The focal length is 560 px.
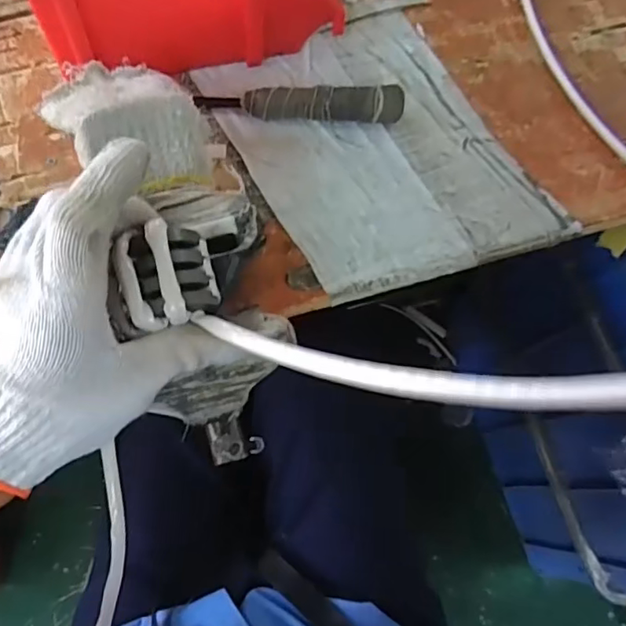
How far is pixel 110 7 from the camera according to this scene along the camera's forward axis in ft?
1.37

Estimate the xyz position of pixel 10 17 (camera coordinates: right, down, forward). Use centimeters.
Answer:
(-28.4, -27.3, 51.2)

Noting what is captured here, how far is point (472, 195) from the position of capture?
50.2 centimetres

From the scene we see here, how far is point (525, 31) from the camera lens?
1.872 feet

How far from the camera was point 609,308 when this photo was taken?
77.9 centimetres

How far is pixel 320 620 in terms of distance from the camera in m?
0.46

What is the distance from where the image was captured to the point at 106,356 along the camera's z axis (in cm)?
24.9

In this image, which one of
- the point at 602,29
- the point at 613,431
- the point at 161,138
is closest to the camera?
the point at 161,138

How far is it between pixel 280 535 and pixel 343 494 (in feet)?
0.23

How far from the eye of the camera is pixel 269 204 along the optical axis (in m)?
0.48

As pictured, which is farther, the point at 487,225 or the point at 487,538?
the point at 487,538

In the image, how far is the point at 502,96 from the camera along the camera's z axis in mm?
547

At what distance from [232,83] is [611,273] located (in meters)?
0.54

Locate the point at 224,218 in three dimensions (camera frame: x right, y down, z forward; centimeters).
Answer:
(-5.3, -5.3, 32.2)

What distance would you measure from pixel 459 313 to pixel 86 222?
1133 mm

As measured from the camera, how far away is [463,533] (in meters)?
1.19

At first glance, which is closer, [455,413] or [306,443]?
[306,443]

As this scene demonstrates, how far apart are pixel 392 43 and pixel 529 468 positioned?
0.96 m

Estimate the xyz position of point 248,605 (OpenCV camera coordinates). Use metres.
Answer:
(-0.059, 0.263, 0.481)

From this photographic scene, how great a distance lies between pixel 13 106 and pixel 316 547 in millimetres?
479

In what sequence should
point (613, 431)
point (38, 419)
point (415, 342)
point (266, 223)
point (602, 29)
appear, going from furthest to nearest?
1. point (415, 342)
2. point (613, 431)
3. point (602, 29)
4. point (266, 223)
5. point (38, 419)

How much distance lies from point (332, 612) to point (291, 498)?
103 millimetres

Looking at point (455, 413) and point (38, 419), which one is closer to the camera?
point (38, 419)
